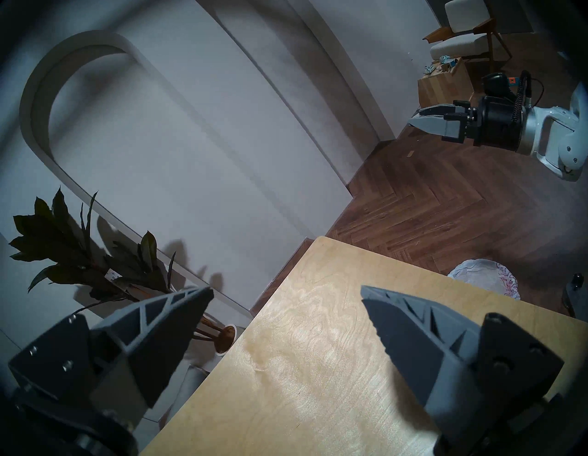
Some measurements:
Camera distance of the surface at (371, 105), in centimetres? Roughly 193.5 centimetres.
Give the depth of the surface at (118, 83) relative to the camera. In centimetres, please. 112.8 centimetres or so.
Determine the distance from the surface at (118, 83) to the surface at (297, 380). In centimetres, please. Looks like 171.9 centimetres.
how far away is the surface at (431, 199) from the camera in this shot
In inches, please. I'd estimate 52.8 inches.
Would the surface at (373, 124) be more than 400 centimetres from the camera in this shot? no
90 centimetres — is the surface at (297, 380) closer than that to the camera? yes
